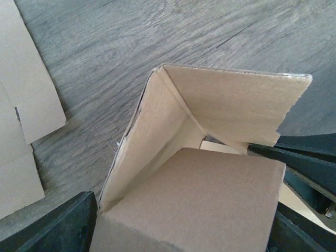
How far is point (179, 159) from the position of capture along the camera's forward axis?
11.5 cm

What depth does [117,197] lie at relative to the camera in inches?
3.52

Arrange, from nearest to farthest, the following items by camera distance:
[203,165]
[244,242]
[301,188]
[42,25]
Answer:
[244,242], [203,165], [301,188], [42,25]

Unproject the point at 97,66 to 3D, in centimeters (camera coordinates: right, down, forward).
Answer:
(-9.9, -8.4, 27.9)

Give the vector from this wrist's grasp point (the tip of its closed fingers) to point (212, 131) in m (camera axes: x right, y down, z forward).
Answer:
(0.034, -0.032, 0.076)

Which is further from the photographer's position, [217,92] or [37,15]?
[37,15]

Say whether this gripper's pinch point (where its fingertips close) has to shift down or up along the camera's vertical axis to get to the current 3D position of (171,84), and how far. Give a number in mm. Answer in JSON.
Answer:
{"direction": "up", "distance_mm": 57}

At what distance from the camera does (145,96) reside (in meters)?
0.091

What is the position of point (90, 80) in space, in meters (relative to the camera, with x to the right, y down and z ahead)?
(-0.108, -0.064, 0.276)

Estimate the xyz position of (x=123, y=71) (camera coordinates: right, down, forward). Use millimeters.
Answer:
(-64, -76, 279)

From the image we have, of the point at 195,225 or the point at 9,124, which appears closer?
the point at 195,225

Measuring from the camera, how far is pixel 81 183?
258 mm

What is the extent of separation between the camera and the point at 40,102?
264 mm

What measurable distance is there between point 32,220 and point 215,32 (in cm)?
34.4

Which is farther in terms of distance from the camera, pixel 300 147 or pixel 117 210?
pixel 300 147

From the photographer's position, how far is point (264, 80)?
0.081 m

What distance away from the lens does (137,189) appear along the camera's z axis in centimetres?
9.5

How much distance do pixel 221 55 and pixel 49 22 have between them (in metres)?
0.245

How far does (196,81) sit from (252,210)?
0.201 ft

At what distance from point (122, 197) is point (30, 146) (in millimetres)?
232

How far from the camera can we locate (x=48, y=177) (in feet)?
0.847

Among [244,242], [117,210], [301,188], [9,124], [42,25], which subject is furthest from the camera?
[42,25]

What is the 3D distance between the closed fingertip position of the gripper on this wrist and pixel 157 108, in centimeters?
4.5

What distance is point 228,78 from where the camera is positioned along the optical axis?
8.9 centimetres

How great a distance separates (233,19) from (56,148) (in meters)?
0.302

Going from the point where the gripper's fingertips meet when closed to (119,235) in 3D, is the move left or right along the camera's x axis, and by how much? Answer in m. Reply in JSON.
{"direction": "left", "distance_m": 0.020}

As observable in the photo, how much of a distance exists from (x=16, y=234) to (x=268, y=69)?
31.2 cm
